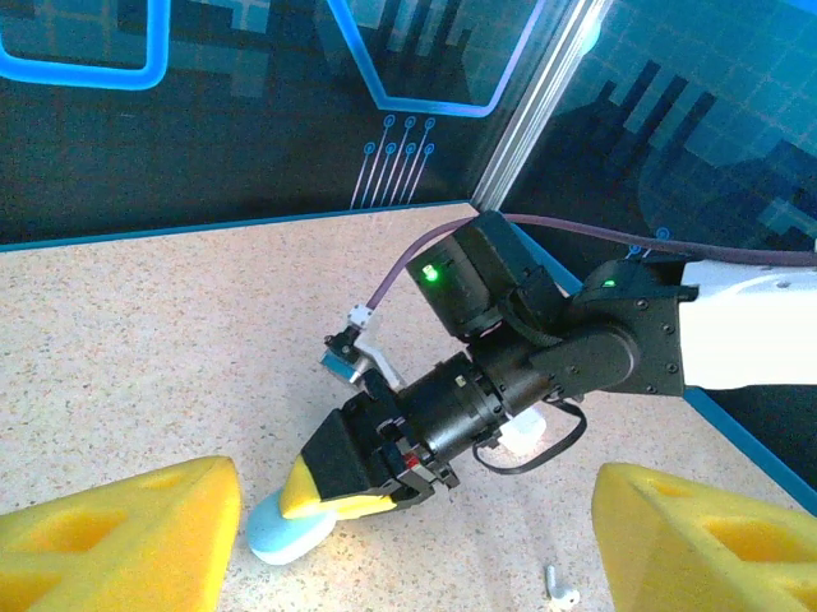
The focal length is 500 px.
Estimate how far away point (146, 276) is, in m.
0.471
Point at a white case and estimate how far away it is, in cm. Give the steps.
Position in the image: (525, 432)
Endpoints: (505, 447), (544, 420)
Apparent size = √((544 − 505)² + (447 − 420)²) = 47 px
Actual size ≈ 4.7 cm
Distance = focal length × actual size ÷ apparent size = 500 × 4.7 ÷ 47 = 50.0 cm
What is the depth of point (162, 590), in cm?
6.6
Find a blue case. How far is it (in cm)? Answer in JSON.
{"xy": [285, 532], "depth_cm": 31.7}
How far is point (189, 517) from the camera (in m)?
0.073
